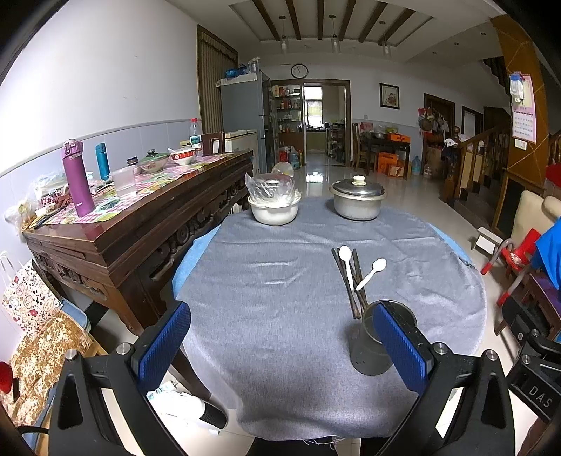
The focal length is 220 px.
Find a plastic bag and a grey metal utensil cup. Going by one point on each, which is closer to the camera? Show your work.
Plastic bag: pixel (270, 192), depth ≈ 65.9 cm
Grey metal utensil cup: pixel (372, 347), depth ≈ 23.7 cm
Comparison: 23.7 < 65.9
Closer: grey metal utensil cup
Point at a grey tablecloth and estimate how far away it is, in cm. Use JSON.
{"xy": [281, 298], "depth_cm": 43.4}
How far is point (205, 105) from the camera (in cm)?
230.1
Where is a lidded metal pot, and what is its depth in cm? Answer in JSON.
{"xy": [358, 203], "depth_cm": 69.0}
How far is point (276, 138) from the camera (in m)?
3.756
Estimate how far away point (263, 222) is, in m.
0.720
